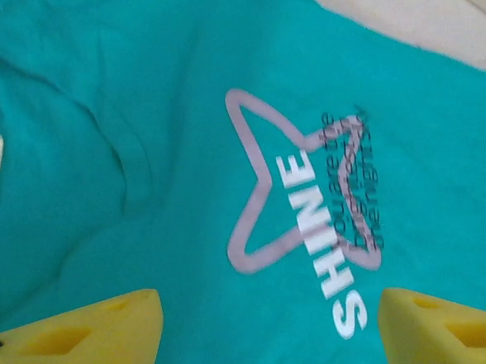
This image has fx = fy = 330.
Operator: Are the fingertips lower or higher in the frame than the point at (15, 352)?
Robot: higher
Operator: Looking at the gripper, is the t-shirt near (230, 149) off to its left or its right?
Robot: left
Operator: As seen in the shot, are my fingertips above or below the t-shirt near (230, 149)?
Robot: below
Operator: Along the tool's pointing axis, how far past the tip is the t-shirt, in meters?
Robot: 0.147m
